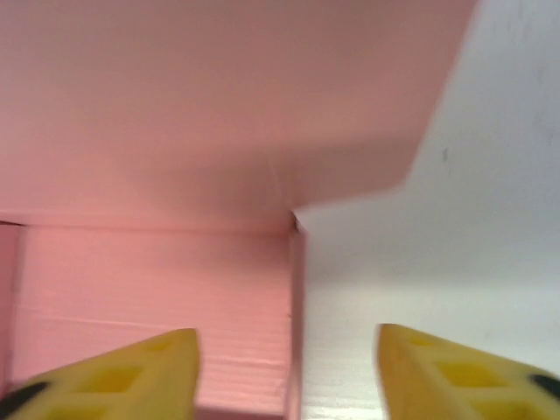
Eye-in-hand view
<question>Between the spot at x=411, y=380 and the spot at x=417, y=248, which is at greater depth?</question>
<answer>The spot at x=417, y=248</answer>
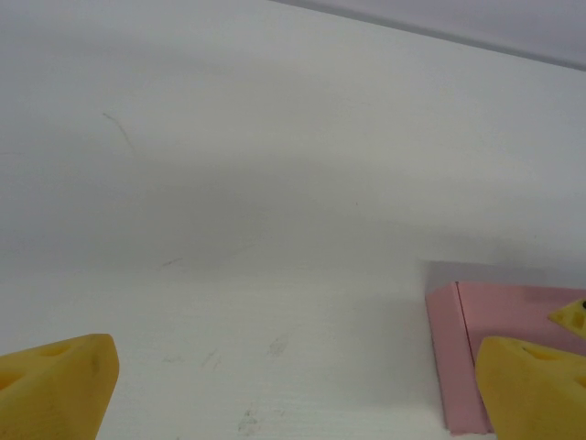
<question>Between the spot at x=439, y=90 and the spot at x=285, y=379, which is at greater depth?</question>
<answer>The spot at x=439, y=90</answer>
